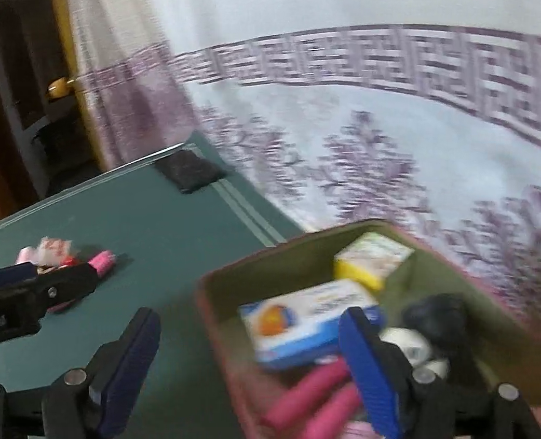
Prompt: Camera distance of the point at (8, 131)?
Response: The distance from the camera to the point at (8, 131) is 73.9 in.

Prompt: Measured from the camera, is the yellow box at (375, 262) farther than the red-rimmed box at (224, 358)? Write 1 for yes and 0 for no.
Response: 1

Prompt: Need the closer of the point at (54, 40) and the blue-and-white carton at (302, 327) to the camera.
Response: Looking at the point at (54, 40) and the blue-and-white carton at (302, 327), what sits nearer the lens is the blue-and-white carton at (302, 327).

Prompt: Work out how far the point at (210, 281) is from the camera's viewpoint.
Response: The distance from the camera to the point at (210, 281) is 9.3 in.

